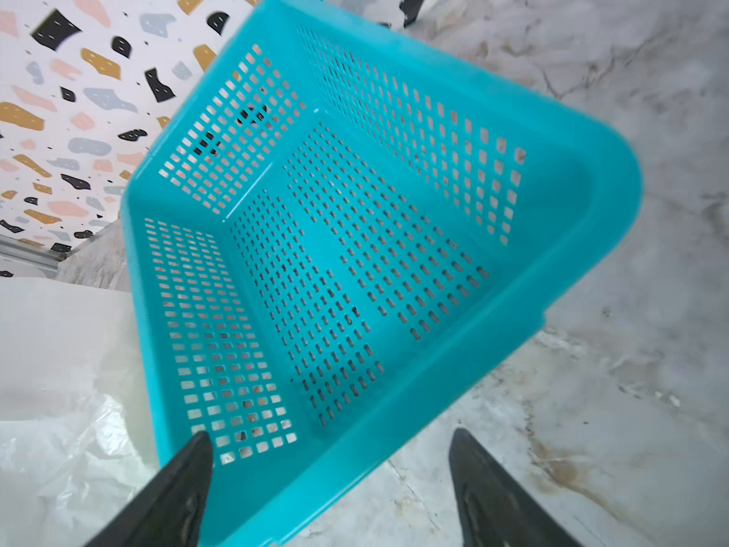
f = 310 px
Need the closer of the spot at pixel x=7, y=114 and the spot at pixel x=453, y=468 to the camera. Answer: spot at pixel x=453, y=468
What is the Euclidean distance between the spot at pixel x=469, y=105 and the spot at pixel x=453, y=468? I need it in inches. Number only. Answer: 5.7
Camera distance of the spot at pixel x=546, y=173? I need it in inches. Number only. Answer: 5.5
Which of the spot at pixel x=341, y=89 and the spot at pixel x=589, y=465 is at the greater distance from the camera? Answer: spot at pixel x=341, y=89
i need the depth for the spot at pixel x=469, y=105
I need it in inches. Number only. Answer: 6.1
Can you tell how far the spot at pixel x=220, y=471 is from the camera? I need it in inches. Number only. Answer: 7.0
